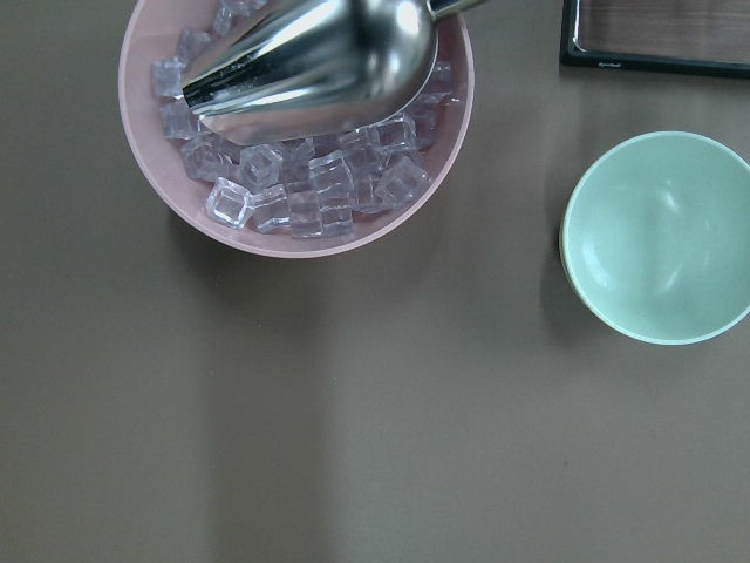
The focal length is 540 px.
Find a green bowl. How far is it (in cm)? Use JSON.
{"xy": [654, 231], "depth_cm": 38.2}
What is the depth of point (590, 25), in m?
0.390
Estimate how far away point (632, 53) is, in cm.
38.9
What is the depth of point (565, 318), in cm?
39.2
